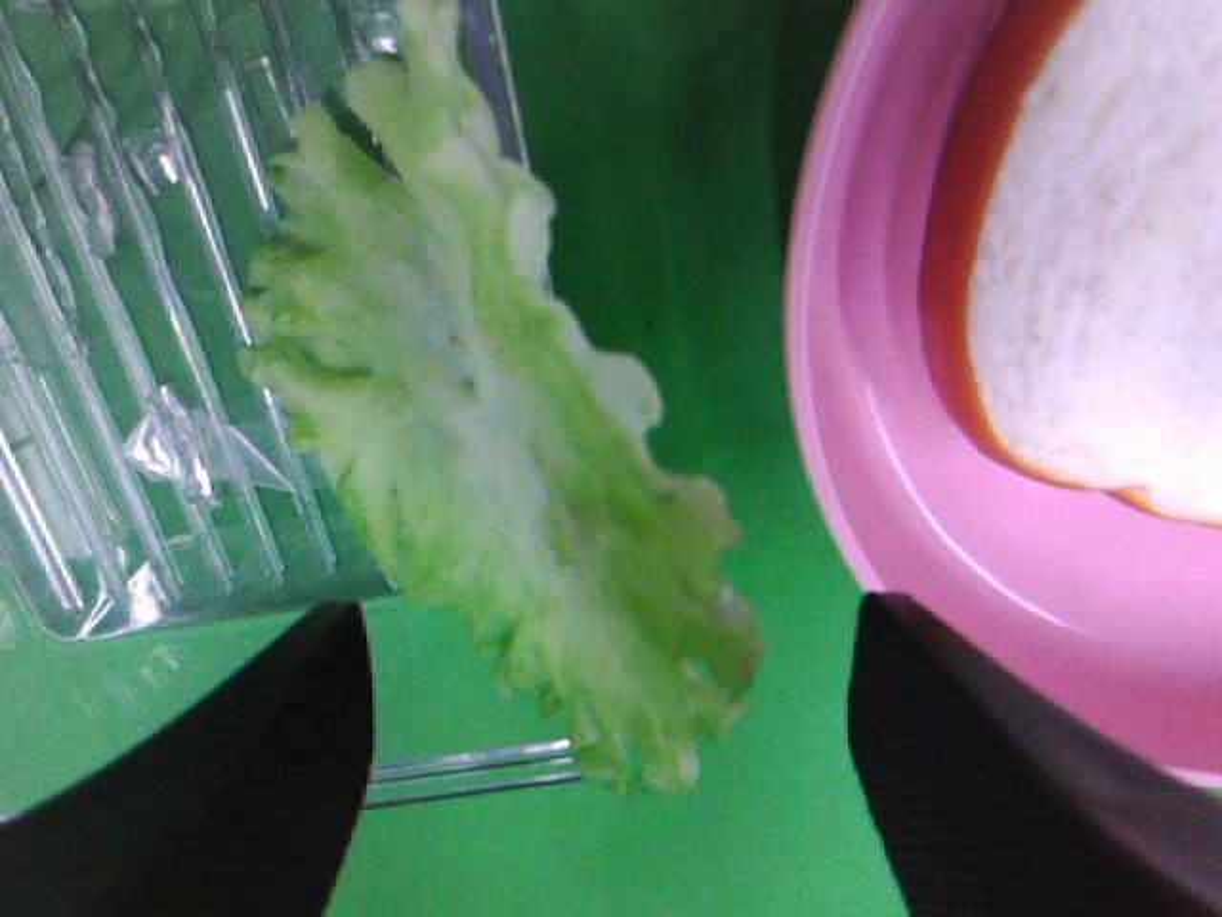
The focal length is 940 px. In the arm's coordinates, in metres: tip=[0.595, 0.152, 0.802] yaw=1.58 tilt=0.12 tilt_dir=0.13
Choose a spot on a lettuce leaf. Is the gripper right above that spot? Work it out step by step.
Lettuce leaf: at (478, 434)
Spot straight below the gripper: (605, 645)
Error right in the picture ≈ -0.021 m
Error up in the picture ≈ 0.009 m
Picture right, in the arm's axes = (cos(yaw), sin(yaw)) = (cos(1.58), sin(1.58)) = (-0.009, 1.000)
Picture up, in the arm's axes = (-sin(yaw), cos(yaw)) = (-1.000, -0.009)
Move = error right × picture right + error up × picture up = -0.021 × (-0.009, 1.000) + 0.009 × (-1.000, -0.009) = (-0.009, -0.021) m
New position = tip + move = (0.595, 0.152) + (-0.009, -0.021) = (0.586, 0.131) m
Length of the move = √((-0.009)² + (-0.021)²) = 0.023 m
Lined up (within 0.02 m)? 0.023 ≥ 0.02, so no
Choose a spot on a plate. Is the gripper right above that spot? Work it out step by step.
Plate: at (1089, 593)
Spot straight below the gripper: (605, 645)
Error right in the picture ≈ 0.098 m
Error up in the picture ≈ -0.032 m, after correcting for the viewing angle (in raw pixels, the point is above the landing spot)
Picture right, in the arm's axes = (cos(yaw), sin(yaw)) = (cos(1.58), sin(1.58)) = (-0.009, 1.000)
Picture up, in the arm's axes = (-sin(yaw), cos(yaw)) = (-1.000, -0.009)
Move = error right × picture right + error up × picture up = 0.098 × (-0.009, 1.000) + (-0.032) × (-1.000, -0.009) = (0.031, 0.098) m
New position = tip + move = (0.595, 0.152) + (0.031, 0.098) = (0.626, 0.250) m
Length of the move = √(0.031² + 0.098²) = 0.103 m
Lined up (within 0.02 m)? 0.103 ≥ 0.02, so no
